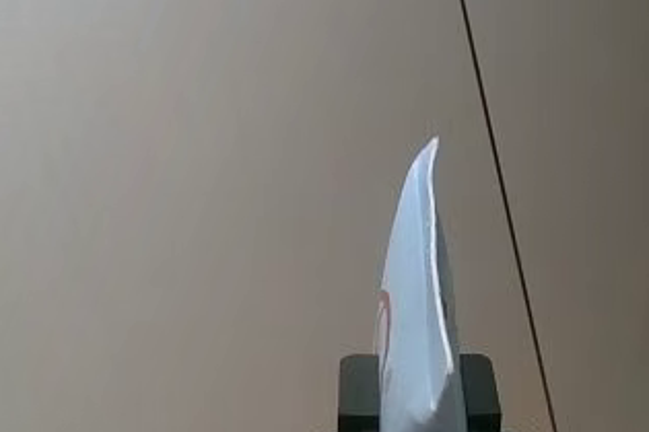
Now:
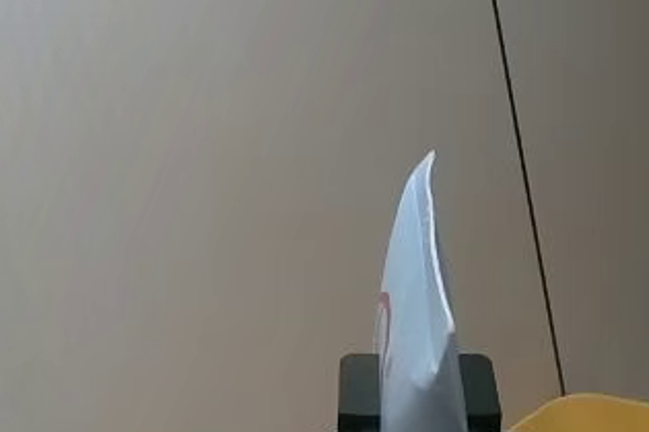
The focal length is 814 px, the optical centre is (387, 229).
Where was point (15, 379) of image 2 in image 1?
out of view
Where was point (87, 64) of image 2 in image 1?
[73, 158]
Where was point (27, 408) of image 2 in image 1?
out of view
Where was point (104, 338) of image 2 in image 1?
out of view
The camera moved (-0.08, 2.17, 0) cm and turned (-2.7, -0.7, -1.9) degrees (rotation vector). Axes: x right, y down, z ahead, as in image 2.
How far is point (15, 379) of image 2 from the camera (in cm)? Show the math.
Match in image 1: out of view, so can't triangulate
Depth by eye ≈ 37.4 cm
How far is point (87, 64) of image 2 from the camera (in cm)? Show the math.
Match in image 1: (73, 158)
Lens distortion: small
With the camera's turn undone = (73, 158) rotated by (2.7, 0.7, 1.9) degrees = (86, 109)
Disparity in y = 109 - 64 = 45 px
Pixels from centre = 109 - 229 = -120 px
Depth = (focal length * move down - pixels from centre * move ahead) / disparity = (814 * 2.17 - (-120) * 0) / 45 = (1766.38 - 0) / 45 = 1766.38 / 45 = 39.3 cm
